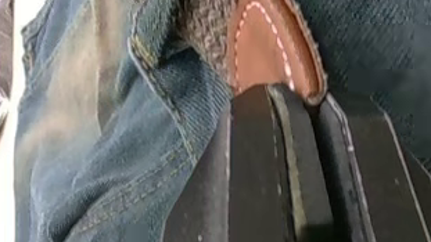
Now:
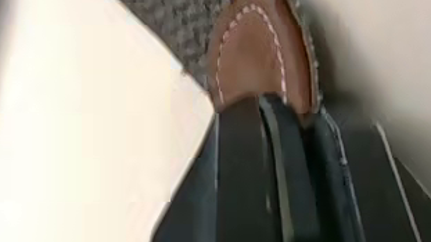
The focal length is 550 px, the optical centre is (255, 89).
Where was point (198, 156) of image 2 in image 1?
on the gripper
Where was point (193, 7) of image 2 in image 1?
moved
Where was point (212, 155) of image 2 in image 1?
on the gripper
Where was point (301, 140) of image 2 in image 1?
on the gripper
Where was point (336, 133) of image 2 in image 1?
on the gripper
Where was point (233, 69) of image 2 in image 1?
moved
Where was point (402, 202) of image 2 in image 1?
on the gripper
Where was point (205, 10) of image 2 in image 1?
moved
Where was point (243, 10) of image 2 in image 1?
moved
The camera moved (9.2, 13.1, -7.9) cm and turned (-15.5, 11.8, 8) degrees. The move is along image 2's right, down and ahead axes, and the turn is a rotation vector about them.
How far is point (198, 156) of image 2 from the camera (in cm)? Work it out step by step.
Match in image 1: it moves with the camera, so can't triangulate
Depth by eye ~ 7.3 cm
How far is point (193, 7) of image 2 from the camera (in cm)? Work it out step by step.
Match in image 1: it moved, so can't triangulate
Depth by eye ~ 12.1 cm
